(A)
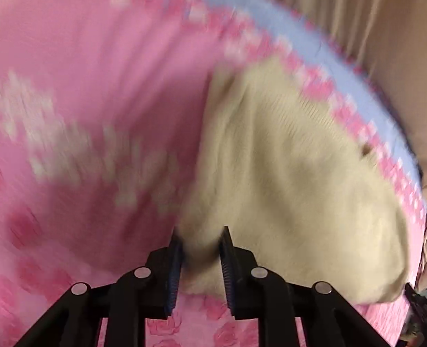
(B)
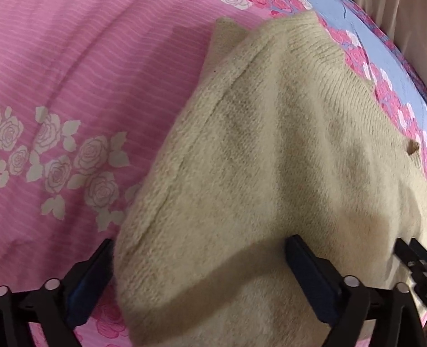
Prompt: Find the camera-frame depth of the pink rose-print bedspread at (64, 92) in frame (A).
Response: About 16.0cm

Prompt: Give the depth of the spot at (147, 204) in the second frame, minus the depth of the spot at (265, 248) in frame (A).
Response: -8.7cm

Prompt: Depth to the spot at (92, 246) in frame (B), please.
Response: About 10.2cm

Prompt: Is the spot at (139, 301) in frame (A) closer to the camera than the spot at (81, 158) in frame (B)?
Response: Yes

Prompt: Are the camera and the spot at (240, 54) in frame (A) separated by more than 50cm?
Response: No

